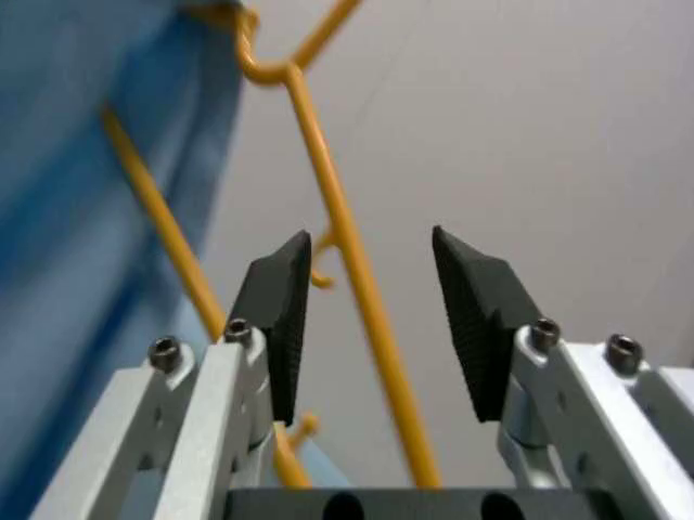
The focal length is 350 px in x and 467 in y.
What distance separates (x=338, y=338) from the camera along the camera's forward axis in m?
0.675

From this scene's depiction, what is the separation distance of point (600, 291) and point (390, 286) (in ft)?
1.284

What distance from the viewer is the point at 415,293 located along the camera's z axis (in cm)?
68.0

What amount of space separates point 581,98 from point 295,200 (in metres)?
0.613

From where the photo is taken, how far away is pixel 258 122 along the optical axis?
0.767 m

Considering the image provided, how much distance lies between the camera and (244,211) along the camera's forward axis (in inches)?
28.88

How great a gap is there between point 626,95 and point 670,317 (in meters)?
0.339

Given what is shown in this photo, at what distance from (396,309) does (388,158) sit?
0.777 feet

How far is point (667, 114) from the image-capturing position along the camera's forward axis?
2.278ft

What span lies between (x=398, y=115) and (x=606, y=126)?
1.376 ft

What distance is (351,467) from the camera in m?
0.632

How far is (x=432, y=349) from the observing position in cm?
65.9

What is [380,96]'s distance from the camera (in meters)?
0.762

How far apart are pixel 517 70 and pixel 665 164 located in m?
0.312

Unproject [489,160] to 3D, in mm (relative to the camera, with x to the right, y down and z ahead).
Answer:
(299, -155, 718)

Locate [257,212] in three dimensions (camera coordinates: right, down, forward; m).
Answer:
(-0.179, -0.077, 0.733)

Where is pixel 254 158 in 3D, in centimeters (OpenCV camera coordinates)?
(-19.1, -16.6, 75.3)

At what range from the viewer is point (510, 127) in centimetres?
72.5
